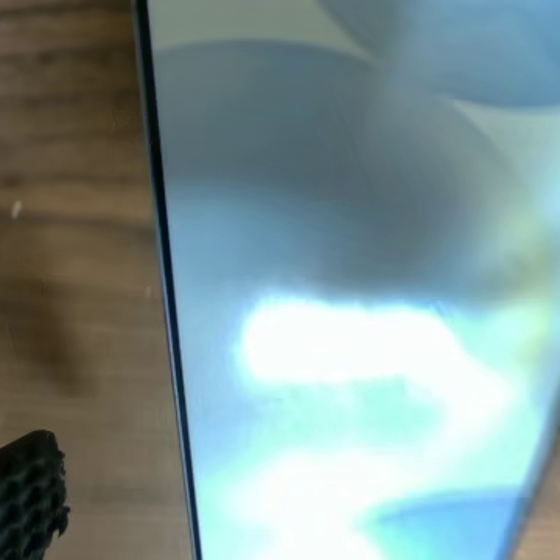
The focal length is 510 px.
**Question:** Figure out the distance from the fingertips to the phone. Roughly is fine. Answer in a sentence.
**Answer:** The distance from the fingertips to the phone is 6 centimeters.

